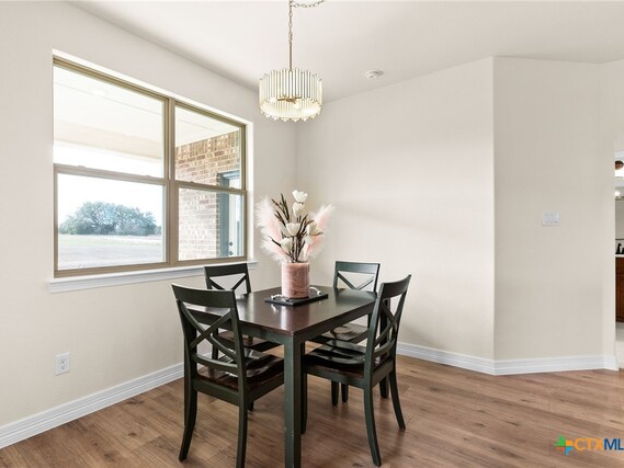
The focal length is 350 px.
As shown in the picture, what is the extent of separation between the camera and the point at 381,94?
11.9 ft

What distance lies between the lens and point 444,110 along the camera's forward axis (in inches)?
129

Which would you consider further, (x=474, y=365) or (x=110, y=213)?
(x=474, y=365)

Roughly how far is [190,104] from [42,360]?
7.40 feet

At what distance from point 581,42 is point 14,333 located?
4439mm

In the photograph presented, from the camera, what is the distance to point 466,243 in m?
3.17

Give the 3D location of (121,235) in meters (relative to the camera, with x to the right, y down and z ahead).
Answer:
(-1.46, 0.01, 2.60)

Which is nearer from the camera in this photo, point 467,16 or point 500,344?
point 467,16

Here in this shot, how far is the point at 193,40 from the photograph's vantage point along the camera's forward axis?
2.63 metres

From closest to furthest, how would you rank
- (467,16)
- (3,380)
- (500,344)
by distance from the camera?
(3,380) < (467,16) < (500,344)

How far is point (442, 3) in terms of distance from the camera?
231 centimetres

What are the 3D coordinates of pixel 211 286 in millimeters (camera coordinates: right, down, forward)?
(-768, 398, 2609)

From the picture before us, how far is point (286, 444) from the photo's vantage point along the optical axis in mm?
1619

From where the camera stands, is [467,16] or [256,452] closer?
[256,452]

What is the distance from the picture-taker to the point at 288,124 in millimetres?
4117

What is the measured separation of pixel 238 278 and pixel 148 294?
0.90m

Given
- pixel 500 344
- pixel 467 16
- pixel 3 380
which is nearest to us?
pixel 3 380

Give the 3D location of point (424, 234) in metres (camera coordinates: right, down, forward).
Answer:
(1.08, 0.00, 3.39)

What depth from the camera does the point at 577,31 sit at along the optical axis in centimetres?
266

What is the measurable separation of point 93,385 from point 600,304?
4161 mm

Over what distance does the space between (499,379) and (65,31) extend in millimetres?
4069

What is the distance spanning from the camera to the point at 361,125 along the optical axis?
12.3 ft

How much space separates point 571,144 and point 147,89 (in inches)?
143
